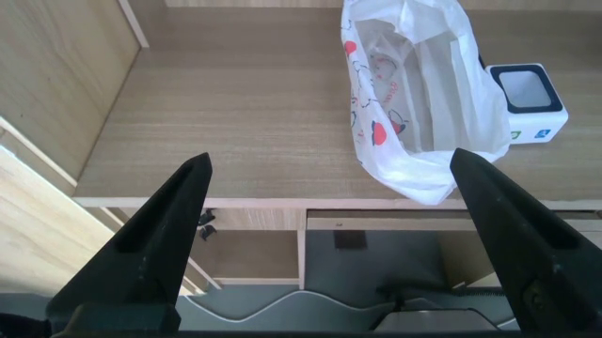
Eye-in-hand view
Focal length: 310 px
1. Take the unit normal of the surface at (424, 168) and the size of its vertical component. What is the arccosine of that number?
62°
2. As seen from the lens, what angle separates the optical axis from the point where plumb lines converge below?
34°
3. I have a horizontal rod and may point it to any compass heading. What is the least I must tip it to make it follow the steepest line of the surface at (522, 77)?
10°
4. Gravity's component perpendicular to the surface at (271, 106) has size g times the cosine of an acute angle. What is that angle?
0°
